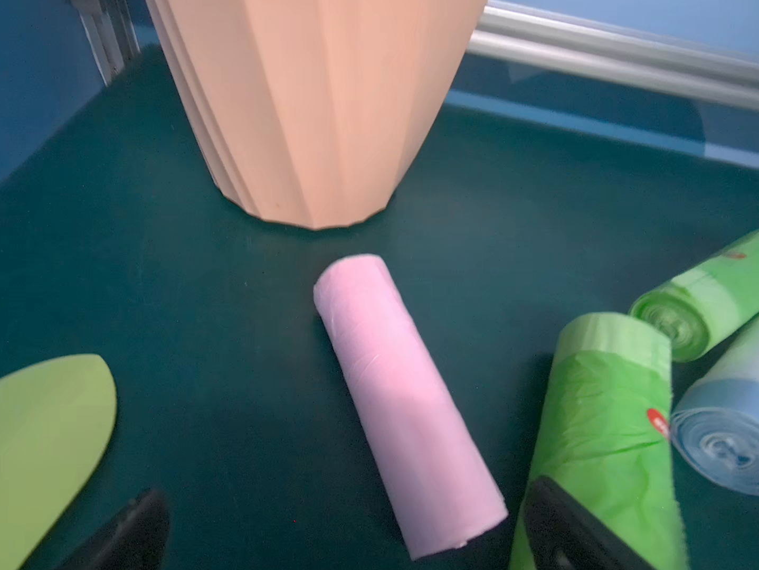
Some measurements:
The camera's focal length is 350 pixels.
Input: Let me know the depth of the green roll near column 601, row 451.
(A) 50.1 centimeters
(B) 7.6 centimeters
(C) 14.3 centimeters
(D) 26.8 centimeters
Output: (C) 14.3 centimeters
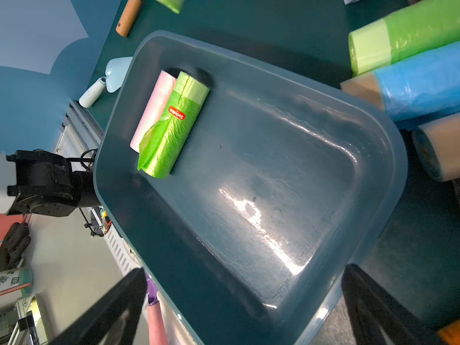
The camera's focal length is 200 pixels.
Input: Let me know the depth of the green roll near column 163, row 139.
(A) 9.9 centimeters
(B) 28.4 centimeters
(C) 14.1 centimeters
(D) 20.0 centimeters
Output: (B) 28.4 centimeters
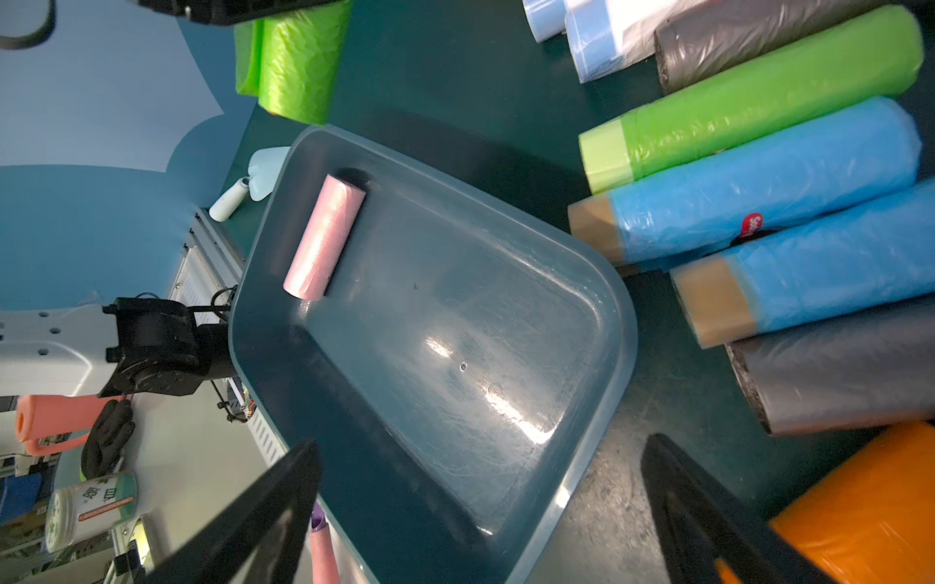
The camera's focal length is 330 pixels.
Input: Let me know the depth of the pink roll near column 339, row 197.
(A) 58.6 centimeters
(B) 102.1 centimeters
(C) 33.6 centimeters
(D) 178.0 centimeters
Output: (C) 33.6 centimeters
